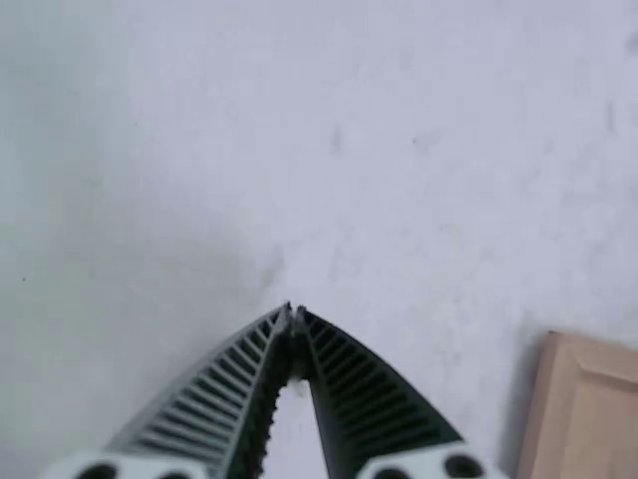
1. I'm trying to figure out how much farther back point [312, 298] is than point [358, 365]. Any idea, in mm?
About 40 mm
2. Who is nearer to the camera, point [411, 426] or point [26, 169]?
Point [411, 426]
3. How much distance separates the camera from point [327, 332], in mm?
About 124 mm
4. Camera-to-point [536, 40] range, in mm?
About 152 mm
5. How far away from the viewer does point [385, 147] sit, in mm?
About 151 mm
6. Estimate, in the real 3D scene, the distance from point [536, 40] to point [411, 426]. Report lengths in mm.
About 131 mm
